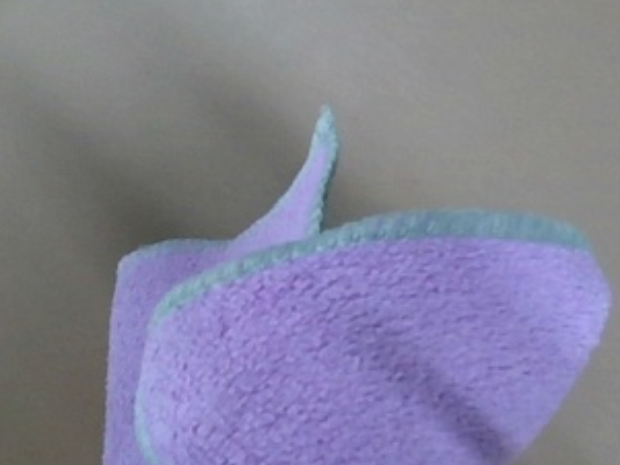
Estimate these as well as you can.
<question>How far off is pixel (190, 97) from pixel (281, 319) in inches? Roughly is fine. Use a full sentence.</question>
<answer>The 3D distance between pixel (281, 319) and pixel (190, 97) comes to 14 inches.</answer>
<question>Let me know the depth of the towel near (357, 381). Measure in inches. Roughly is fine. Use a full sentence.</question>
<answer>Judging by eye, the towel near (357, 381) is 5 inches from the camera.</answer>
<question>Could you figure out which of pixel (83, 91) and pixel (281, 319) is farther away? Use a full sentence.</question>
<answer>Between pixel (83, 91) and pixel (281, 319), the more distant from the lens is pixel (83, 91).</answer>
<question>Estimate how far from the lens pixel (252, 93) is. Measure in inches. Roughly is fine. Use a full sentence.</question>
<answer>The camera is separated from pixel (252, 93) by 18 inches.</answer>
